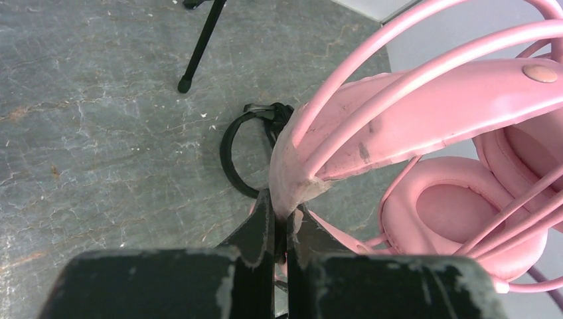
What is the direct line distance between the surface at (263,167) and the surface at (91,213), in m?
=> approx. 0.270 m
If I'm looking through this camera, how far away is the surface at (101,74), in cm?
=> approx. 40.0 cm
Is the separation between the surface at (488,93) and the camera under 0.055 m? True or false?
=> false
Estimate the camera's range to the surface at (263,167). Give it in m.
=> approx. 0.529 m
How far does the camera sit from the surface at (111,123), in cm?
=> approx. 39.5 cm
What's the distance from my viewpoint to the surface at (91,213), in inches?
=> approx. 14.3 in
